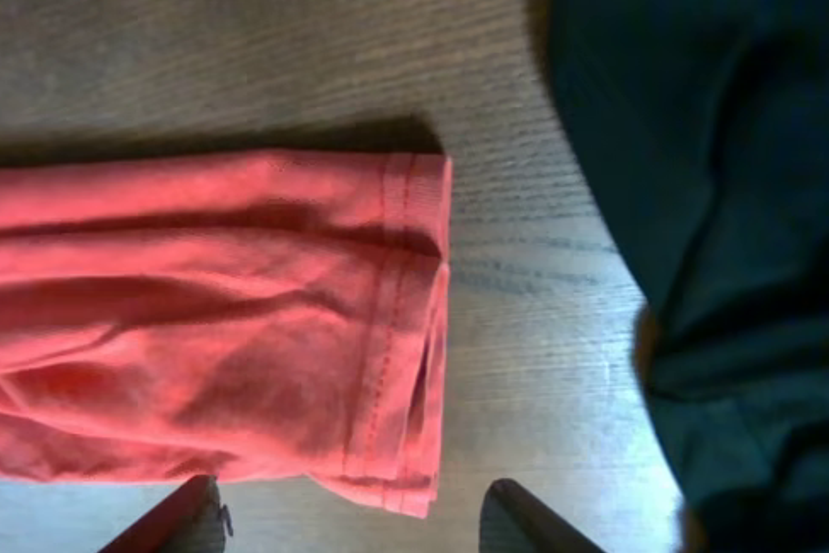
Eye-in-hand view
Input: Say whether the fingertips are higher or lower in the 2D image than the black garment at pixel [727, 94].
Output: lower
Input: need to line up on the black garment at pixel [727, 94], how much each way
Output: right by 0.080 meters / up by 0.063 meters
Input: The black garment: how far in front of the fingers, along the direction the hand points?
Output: about 0.054 meters
